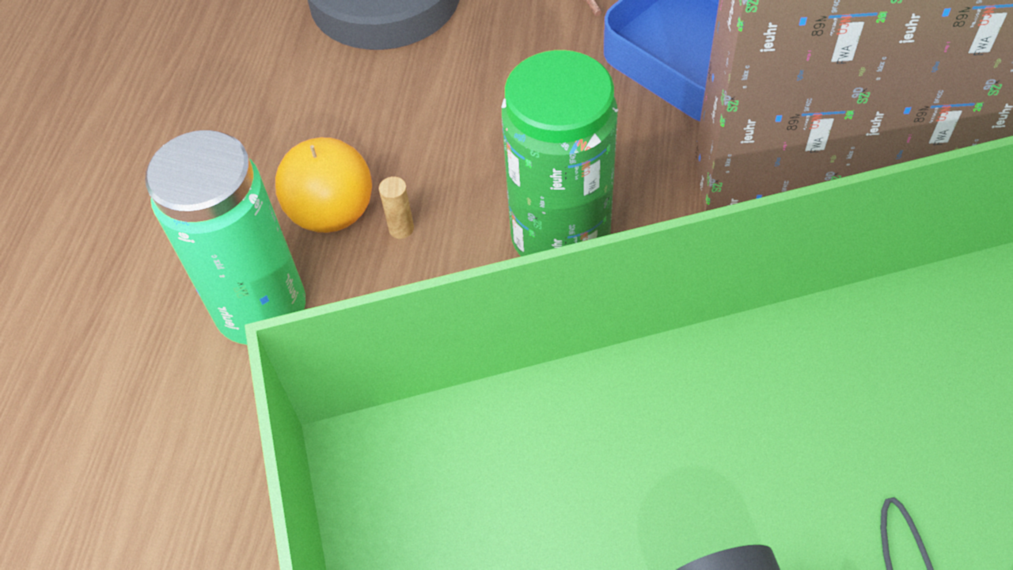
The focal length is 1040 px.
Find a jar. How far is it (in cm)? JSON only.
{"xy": [559, 150], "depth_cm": 60.8}
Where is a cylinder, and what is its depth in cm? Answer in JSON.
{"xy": [396, 207], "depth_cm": 71.1}
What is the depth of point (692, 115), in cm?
78.7
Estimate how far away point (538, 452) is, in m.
0.64
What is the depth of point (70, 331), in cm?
71.1
